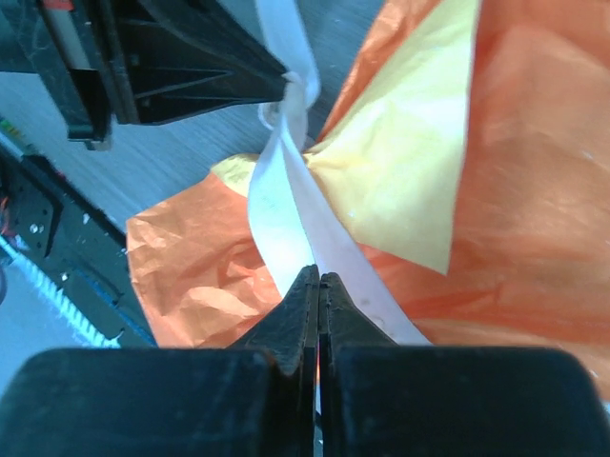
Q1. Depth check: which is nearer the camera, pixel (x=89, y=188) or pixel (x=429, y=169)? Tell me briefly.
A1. Pixel (x=429, y=169) is closest.

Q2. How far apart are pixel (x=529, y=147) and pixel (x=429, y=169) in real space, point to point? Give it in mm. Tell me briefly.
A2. Approximately 39 millimetres.

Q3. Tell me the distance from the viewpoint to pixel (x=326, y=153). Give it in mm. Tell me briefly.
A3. Around 169 millimetres.

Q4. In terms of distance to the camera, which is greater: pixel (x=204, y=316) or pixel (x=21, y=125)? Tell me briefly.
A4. I think pixel (x=21, y=125).

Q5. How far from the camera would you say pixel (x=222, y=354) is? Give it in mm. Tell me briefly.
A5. I'd estimate 35 millimetres.

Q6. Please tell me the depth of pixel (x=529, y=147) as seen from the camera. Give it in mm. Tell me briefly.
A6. Around 142 millimetres.

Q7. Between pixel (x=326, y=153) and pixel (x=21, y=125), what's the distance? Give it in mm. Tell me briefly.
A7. About 373 millimetres apart.

